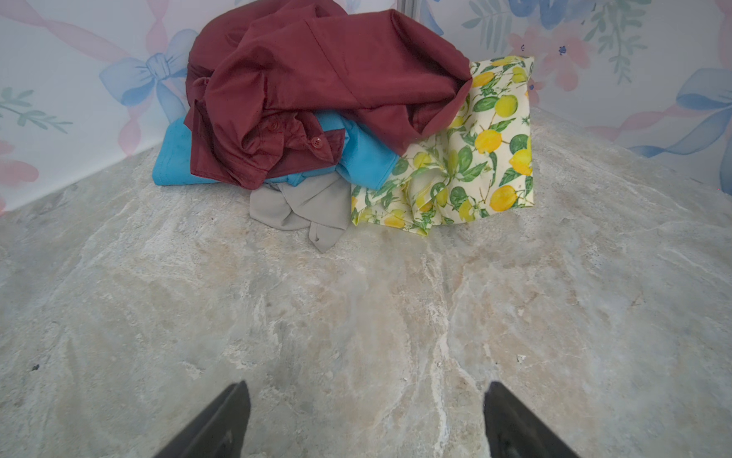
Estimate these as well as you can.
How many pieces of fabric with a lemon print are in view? Just one
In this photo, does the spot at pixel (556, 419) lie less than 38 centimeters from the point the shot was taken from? yes
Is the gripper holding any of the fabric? No, the gripper isn't holding anything.
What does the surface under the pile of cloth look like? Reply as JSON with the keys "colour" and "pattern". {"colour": "grey and beige", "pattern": "marbled, stone-like"}
